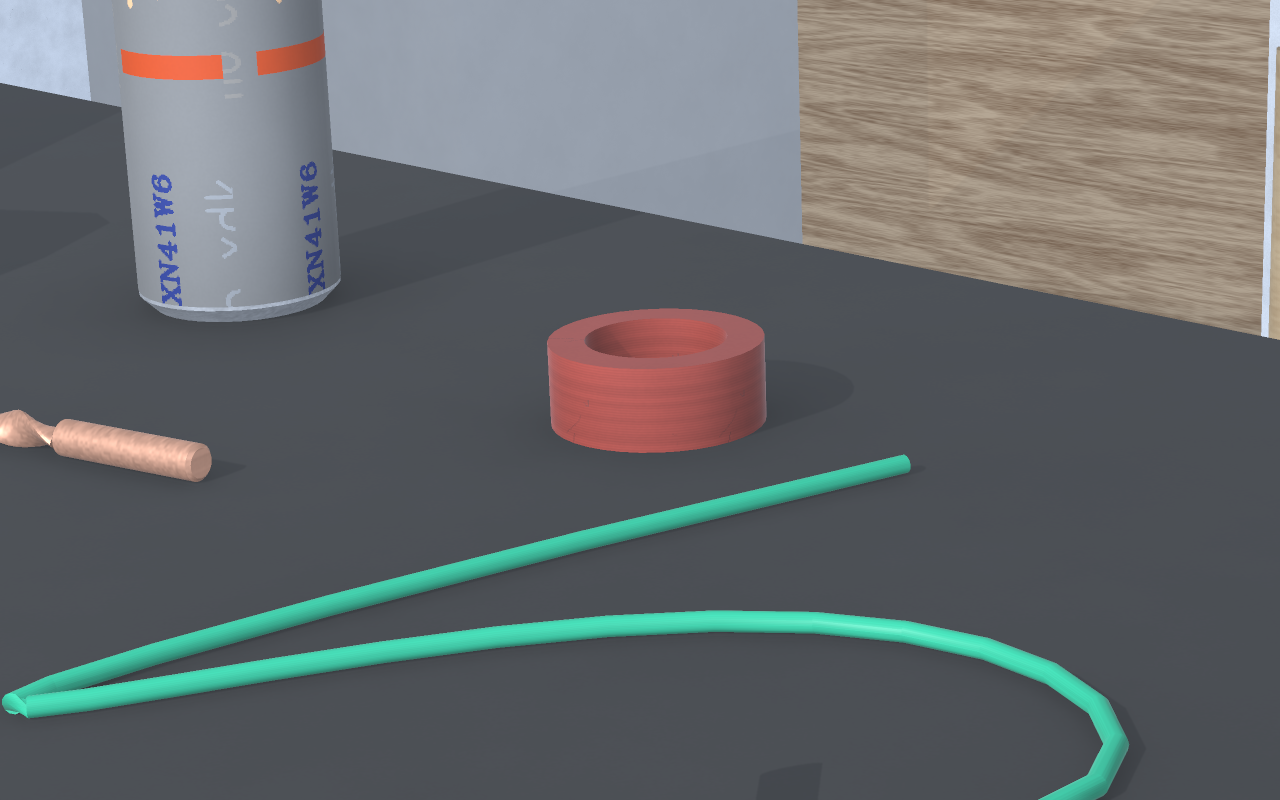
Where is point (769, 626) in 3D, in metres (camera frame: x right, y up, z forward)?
(0.023, -0.041, 0.522)

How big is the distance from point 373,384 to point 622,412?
84 mm

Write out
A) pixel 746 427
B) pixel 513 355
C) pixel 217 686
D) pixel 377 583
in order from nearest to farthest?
1. pixel 217 686
2. pixel 377 583
3. pixel 746 427
4. pixel 513 355

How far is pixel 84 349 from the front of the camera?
0.722 metres

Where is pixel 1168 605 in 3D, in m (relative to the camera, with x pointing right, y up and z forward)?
(0.097, -0.038, 0.530)

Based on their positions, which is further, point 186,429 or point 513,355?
point 513,355

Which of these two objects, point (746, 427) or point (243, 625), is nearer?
point (243, 625)

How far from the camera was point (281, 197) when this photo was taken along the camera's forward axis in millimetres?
733

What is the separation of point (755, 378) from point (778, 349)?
0.212 ft

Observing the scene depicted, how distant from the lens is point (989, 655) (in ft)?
1.656

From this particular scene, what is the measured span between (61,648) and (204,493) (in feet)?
0.285

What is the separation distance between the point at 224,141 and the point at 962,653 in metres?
0.290

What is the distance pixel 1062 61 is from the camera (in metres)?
4.003

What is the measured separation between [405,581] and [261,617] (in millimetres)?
30

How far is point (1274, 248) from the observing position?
154.0cm

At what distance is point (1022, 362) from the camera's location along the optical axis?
68.1cm

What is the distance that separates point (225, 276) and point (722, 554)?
21.8cm

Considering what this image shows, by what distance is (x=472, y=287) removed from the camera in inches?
30.16

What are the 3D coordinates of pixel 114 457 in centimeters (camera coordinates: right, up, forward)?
(-11.4, -1.2, 62.6)

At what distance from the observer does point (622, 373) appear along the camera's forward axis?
62.2cm

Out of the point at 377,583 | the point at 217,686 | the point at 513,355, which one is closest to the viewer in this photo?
the point at 217,686

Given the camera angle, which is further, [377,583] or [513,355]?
[513,355]

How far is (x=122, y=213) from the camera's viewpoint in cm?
86.4
